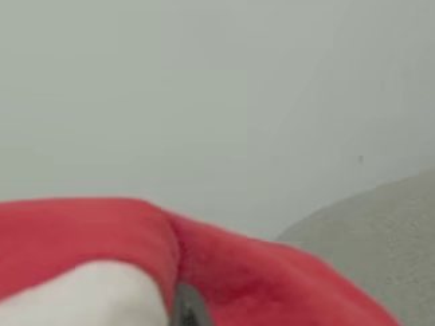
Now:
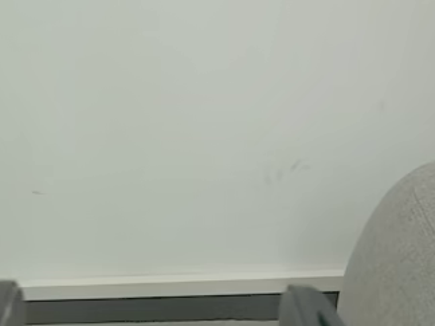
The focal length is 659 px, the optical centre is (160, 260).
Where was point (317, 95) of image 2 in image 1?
[215, 165]
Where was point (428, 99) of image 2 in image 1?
[317, 148]
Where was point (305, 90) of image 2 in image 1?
[202, 162]
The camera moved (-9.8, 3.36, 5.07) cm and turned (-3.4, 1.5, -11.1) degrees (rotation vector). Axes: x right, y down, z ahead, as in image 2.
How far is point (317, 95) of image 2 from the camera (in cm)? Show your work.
Same point in image 1: (215, 165)
Lens distortion: small
With the camera's turn undone = (215, 165) rotated by (3.4, -1.5, 11.1) degrees = (219, 136)
Shift in x = 219 - 317 = -98 px
Pixels from centre = 219 - 160 = 59 px
Depth = (focal length × move right - pixels from centre × move ahead) / shift = (659 × (-9.8) - 59 × 5.07) / (-98) = (-6458.2 - 299.13) / (-98) = -6757.33 / (-98) = 69.0 cm
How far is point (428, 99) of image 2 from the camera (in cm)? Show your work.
Same point in image 1: (317, 148)
Lens distortion: small
With the camera's turn undone = (317, 148) rotated by (3.4, -1.5, 11.1) degrees = (323, 139)
Shift in x = 323 - 428 = -105 px
Pixels from centre = 323 - 160 = 163 px
Depth = (focal length × move right - pixels from centre × move ahead) / shift = (659 × (-9.8) - 163 × 5.07) / (-105) = (-6458.2 - 826.41) / (-105) = -7284.61 / (-105) = 69.4 cm
